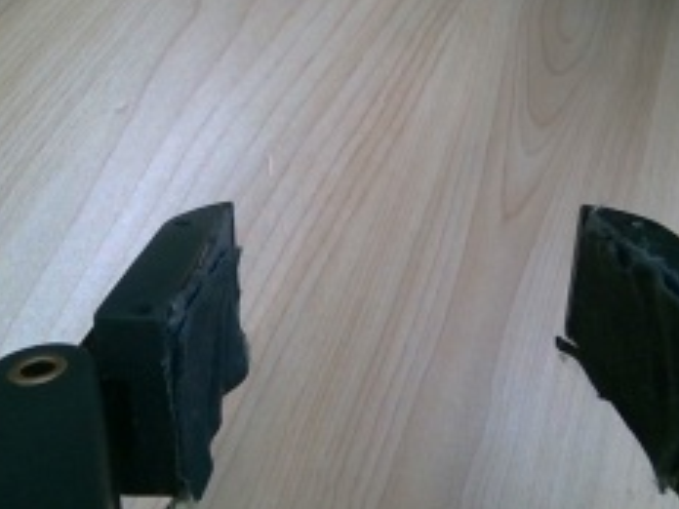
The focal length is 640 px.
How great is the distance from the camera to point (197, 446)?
0.257ft

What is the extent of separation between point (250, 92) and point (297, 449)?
0.11 meters

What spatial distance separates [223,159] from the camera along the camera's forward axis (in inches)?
7.74

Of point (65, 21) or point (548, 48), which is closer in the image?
point (65, 21)

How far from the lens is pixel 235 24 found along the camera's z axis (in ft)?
0.72

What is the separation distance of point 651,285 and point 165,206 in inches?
5.42

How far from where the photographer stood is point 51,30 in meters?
0.20

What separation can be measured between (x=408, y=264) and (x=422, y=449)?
56 mm

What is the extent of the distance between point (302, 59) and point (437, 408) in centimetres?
12.5

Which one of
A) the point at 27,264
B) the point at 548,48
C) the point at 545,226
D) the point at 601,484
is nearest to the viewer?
the point at 27,264

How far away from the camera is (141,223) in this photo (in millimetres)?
181

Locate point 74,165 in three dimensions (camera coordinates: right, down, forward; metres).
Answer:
(-0.076, -0.026, 0.182)

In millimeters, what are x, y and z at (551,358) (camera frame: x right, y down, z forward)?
(68, 33, 203)

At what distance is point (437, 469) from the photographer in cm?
17.9

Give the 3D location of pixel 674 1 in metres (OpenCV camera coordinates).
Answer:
(0.161, -0.122, 0.300)

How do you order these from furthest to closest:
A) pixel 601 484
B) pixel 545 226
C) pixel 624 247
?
pixel 545 226, pixel 601 484, pixel 624 247

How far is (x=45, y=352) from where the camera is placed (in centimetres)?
6.9

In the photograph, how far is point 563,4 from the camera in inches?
10.78

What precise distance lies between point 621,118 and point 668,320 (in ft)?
0.66

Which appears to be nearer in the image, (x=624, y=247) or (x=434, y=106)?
(x=624, y=247)

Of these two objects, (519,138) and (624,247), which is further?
(519,138)

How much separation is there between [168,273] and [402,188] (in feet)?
0.46

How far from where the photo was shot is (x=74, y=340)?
16.4cm
